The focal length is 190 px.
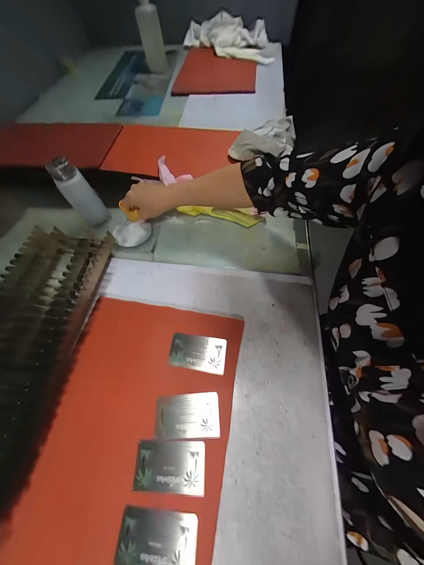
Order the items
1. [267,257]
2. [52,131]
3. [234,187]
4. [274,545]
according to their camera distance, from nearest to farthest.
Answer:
1. [274,545]
2. [234,187]
3. [267,257]
4. [52,131]

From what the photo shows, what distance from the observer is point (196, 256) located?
1.265ft

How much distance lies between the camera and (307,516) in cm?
21.4

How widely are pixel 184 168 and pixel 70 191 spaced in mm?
467

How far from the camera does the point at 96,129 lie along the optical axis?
601 millimetres

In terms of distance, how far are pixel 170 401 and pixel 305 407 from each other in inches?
7.41

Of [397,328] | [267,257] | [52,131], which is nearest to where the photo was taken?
[397,328]

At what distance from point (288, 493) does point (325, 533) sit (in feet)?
0.144

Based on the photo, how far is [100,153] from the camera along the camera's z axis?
706 millimetres

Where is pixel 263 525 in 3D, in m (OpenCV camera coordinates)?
(0.059, 0.279, 0.215)

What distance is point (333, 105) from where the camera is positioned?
20.17 inches

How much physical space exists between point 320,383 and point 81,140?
97.5 cm

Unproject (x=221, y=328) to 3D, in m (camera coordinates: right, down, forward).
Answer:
(0.016, 0.074, 0.306)

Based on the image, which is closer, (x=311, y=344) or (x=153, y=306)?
(x=311, y=344)

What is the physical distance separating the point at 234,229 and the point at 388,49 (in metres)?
0.586

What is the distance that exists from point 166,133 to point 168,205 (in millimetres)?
360

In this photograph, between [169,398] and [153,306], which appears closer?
[169,398]

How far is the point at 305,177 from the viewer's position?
250 mm

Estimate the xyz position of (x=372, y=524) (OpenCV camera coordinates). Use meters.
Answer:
(0.229, 0.345, 0.267)

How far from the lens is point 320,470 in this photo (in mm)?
231

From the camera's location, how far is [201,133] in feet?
1.800

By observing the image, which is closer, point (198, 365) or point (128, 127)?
point (198, 365)

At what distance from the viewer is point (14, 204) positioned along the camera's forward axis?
568mm
